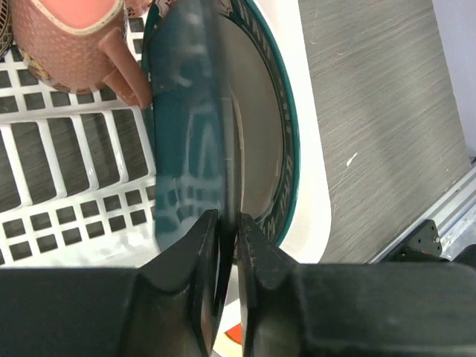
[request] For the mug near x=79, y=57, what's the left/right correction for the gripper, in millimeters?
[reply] left by 100mm
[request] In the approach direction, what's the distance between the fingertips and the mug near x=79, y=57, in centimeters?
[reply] 12.1cm
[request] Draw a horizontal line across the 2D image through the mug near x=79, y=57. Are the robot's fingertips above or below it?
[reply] below
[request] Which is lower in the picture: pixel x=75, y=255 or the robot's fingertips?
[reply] pixel x=75, y=255
